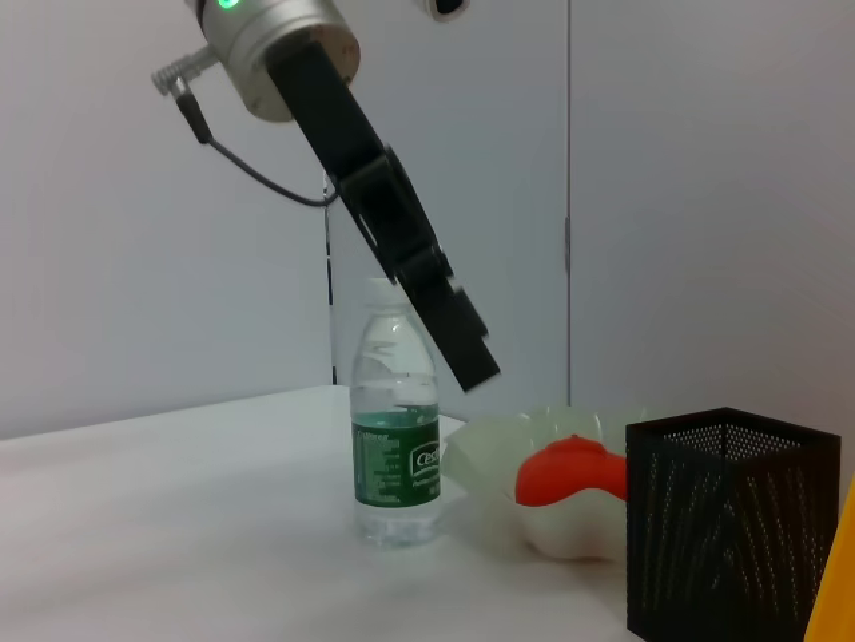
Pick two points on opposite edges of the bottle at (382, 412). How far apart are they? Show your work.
Physical size: about 5.8 cm
Opposite edges: (351, 414), (438, 410)
Size in the image = sqrt((438 - 351)^2 + (414 - 410)^2) = 87 px
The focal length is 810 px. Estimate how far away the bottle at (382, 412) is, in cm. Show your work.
Depth = focal length * physical size / size in the image = 810 * 5.8 / 87 = 54.0 cm
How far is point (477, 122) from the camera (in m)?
0.79
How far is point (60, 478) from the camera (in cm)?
70.5
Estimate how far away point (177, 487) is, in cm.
67.2
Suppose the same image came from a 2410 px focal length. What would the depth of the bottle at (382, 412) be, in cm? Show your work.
Depth = focal length * physical size / size in the image = 2410 * 5.8 / 87 = 160.7 cm
